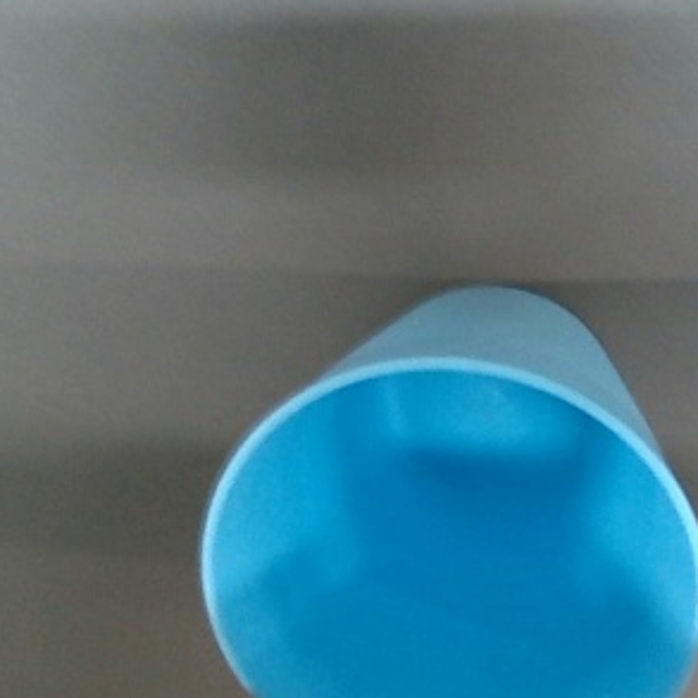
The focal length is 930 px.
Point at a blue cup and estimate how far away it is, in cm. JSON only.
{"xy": [458, 570], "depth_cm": 19.7}
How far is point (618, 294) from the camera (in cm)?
20.2
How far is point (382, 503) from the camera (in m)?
0.205
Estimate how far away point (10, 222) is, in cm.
21.2
